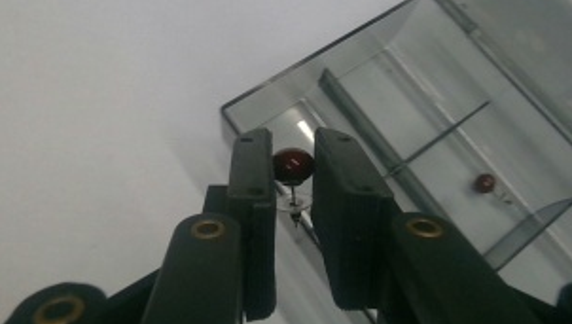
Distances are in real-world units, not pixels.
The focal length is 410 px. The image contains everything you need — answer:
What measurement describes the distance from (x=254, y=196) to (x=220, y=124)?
0.139 metres

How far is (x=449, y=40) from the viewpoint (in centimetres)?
21.4

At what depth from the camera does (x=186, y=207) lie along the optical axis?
0.196 meters

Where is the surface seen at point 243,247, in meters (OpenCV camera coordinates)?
(-0.007, 0.014, 0.071)

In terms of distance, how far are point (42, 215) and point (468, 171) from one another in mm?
212

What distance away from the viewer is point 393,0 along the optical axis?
0.253m

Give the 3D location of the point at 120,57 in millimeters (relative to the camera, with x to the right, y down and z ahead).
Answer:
(-90, -57, 213)

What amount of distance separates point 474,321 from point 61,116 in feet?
0.668

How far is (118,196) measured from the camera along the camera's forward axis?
0.629ft

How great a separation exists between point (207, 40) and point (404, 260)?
18.9 centimetres

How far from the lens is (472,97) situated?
23.0 centimetres

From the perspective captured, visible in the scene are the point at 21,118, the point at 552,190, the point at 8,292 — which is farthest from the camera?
the point at 552,190

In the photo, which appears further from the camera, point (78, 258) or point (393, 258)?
point (78, 258)

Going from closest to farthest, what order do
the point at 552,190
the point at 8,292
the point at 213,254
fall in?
1. the point at 213,254
2. the point at 8,292
3. the point at 552,190

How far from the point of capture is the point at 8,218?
18.0 cm

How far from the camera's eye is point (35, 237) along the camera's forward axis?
0.179 metres

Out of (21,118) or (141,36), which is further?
(141,36)

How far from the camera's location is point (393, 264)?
0.072 metres

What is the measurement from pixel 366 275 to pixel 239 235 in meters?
0.027

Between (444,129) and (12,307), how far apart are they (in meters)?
0.226

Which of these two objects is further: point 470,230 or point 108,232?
point 470,230

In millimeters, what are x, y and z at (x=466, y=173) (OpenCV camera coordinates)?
(93, 5, 223)

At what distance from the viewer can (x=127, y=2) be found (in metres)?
0.224
